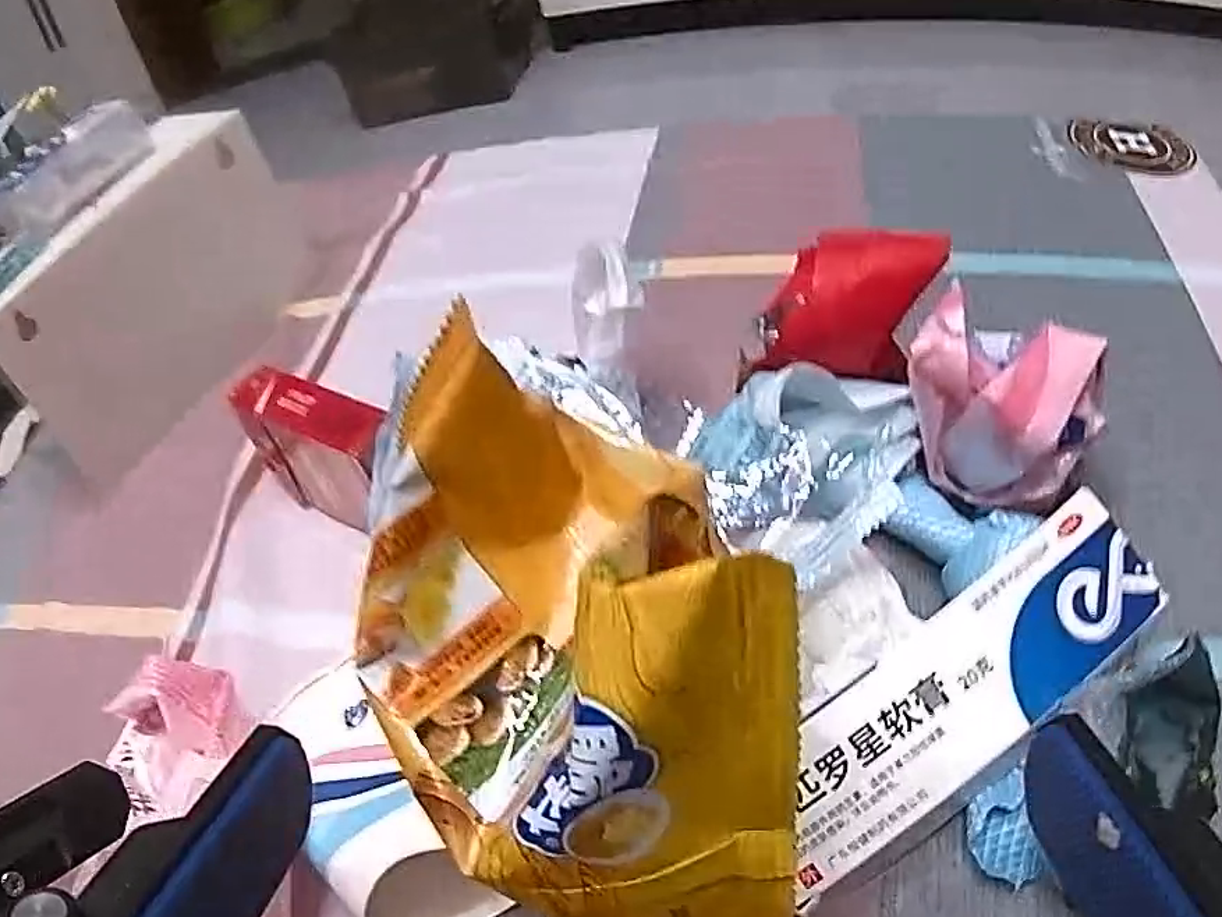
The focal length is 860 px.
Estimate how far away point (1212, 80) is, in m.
1.345
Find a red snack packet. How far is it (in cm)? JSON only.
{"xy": [836, 311], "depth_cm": 28.2}
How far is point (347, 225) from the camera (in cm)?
50.8
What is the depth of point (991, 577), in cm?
21.7
